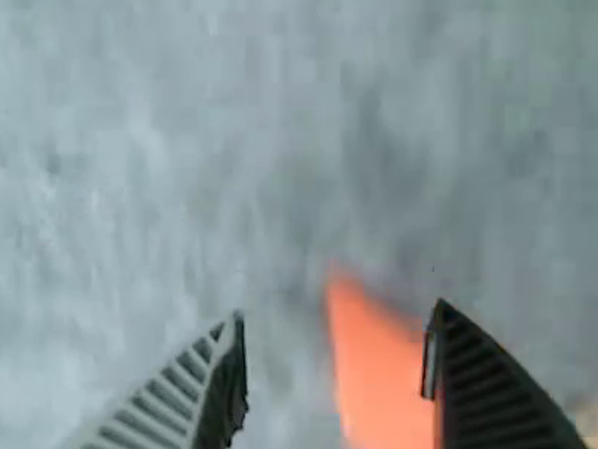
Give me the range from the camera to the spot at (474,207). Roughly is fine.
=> 14cm.
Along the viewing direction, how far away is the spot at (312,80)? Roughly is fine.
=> 13cm.
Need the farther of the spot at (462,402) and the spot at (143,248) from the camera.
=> The spot at (143,248).
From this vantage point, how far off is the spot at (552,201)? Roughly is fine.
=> 14cm.
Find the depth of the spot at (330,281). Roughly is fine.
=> 14cm.
